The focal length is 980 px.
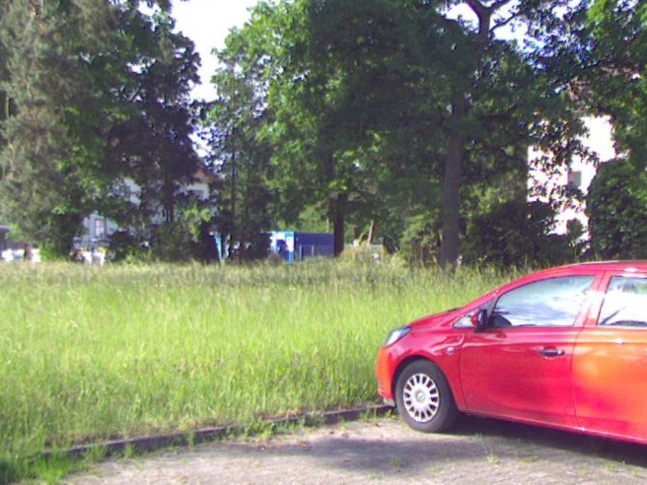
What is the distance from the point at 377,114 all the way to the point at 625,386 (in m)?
25.0

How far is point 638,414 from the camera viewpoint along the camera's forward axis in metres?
6.93

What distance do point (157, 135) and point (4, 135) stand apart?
3078 centimetres

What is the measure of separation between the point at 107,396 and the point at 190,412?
684 mm

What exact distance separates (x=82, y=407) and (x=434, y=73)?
2107 cm

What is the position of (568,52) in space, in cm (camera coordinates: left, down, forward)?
(-724, -541, 2947)

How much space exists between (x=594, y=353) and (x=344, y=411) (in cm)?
242

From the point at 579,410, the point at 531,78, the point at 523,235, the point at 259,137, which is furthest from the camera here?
the point at 259,137

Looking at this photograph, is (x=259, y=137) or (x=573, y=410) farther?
(x=259, y=137)

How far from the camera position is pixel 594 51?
29.8 metres

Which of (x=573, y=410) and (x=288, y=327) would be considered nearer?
(x=573, y=410)

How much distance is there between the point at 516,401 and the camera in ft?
25.1

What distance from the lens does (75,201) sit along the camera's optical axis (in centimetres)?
5363

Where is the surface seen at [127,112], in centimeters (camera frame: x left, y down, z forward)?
(1082, -686, 5351)

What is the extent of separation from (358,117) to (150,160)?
80.0 feet

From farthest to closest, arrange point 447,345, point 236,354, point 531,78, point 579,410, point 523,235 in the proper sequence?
point 523,235
point 531,78
point 236,354
point 447,345
point 579,410

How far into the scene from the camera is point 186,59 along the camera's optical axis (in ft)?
194

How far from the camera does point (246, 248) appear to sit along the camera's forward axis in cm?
5410

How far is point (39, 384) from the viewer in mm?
7412

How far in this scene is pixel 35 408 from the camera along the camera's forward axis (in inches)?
285

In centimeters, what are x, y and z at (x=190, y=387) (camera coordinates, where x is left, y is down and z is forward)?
(114, 121, 837)

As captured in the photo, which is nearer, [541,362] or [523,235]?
[541,362]

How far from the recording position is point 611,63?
3170 cm
